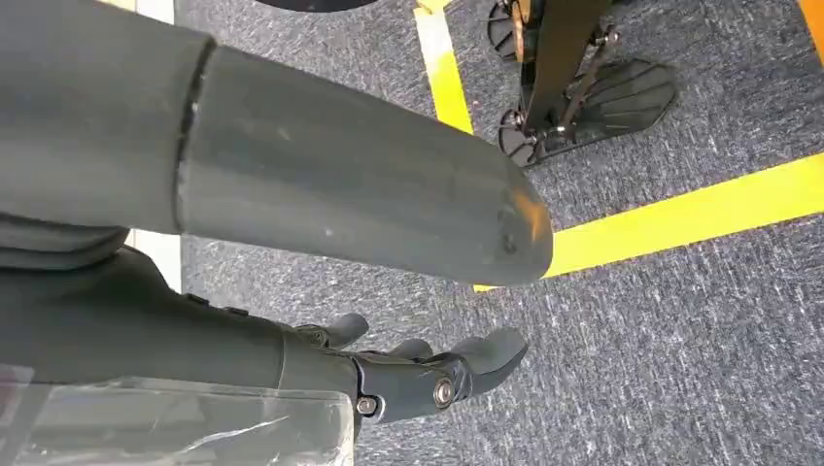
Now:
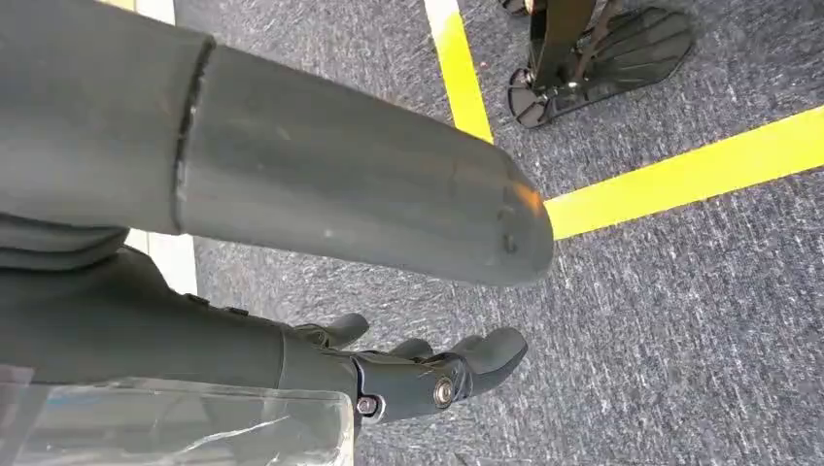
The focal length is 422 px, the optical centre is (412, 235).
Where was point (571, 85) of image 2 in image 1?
[560, 129]
